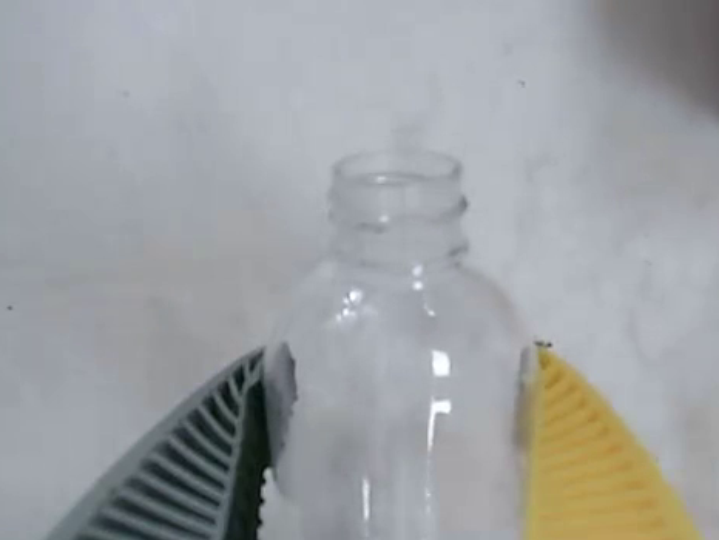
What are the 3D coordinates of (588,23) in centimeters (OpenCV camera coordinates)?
(5.9, -6.3, 17.8)

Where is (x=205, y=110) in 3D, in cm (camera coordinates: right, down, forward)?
(-4.2, -4.4, 19.0)

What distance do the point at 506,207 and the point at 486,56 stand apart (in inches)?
1.57

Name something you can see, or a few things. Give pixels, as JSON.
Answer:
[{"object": "bottle", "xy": [395, 429]}]

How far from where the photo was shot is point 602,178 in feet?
0.576

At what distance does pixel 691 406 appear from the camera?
17.1 cm

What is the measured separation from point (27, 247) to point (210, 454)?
12.3cm

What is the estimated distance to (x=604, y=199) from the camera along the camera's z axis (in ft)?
0.575

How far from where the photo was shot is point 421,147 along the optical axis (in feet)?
0.597

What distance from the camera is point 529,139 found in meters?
0.178

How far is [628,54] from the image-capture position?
0.578 feet

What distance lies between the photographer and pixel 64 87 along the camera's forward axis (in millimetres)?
196

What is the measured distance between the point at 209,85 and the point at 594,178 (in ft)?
0.345

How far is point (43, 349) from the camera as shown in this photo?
0.634 feet
